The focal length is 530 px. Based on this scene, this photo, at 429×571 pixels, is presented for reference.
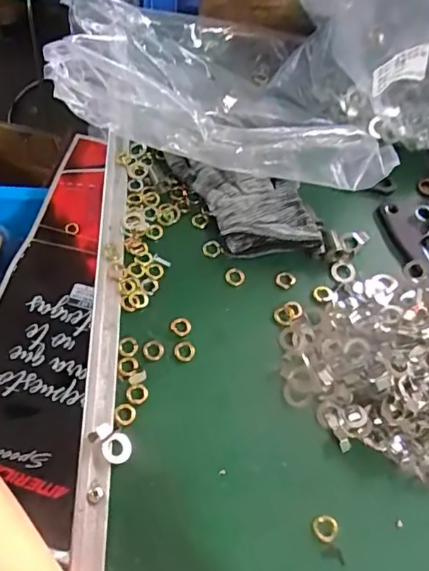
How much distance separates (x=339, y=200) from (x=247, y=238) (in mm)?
90

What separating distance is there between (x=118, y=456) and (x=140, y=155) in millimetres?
229

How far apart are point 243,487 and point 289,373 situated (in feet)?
0.246

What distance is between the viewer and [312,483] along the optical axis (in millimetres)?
306

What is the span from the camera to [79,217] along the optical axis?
0.500 metres

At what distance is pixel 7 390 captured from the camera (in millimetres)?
440

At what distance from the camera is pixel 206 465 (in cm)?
30.4

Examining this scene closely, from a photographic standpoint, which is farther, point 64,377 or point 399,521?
point 64,377

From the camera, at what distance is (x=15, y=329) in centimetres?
45.7

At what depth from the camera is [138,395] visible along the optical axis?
0.321 m

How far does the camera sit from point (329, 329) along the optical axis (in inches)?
13.85

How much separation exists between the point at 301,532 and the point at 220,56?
14.87 inches

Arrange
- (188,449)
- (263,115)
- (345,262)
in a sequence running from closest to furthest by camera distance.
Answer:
1. (188,449)
2. (345,262)
3. (263,115)

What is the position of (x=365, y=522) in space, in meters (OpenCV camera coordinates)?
(0.082, 0.131, 0.300)

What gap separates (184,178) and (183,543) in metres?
0.241

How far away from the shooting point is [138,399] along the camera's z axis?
1.046 feet

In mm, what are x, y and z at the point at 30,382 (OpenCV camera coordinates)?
(-156, 83, 442)

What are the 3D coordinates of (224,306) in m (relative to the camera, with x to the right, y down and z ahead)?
(0.006, 0.014, 0.360)

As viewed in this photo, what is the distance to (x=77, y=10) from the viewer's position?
423 millimetres

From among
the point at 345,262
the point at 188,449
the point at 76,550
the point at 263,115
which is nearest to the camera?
the point at 76,550

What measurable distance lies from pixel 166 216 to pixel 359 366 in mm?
168
